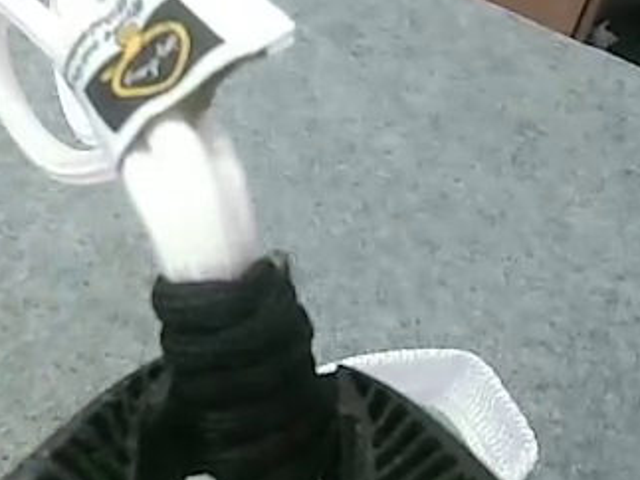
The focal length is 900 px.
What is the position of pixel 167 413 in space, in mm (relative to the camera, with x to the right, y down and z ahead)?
(-20, 22, 116)

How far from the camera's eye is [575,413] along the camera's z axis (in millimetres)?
383

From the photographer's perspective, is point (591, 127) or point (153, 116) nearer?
point (153, 116)

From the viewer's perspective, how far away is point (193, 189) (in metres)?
0.116

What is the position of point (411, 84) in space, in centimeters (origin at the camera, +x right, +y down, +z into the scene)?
(4.7, -8.0, 46.1)

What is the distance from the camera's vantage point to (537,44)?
1.563 ft

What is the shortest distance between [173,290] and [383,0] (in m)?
0.398

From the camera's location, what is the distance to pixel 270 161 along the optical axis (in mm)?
436

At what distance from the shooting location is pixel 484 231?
16.62 inches

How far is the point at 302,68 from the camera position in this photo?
463 mm

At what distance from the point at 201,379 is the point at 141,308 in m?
0.289

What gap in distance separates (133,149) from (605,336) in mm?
325

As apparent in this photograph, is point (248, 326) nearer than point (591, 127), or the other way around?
point (248, 326)

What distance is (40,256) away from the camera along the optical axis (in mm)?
406

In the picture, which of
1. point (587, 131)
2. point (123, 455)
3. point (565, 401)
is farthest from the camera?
point (587, 131)

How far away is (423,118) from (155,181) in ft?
1.141

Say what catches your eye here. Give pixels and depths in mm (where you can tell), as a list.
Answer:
- paper tag (157, 28): 117 mm
- coiled white cable (191, 195)

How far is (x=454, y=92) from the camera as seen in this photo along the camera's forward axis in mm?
460
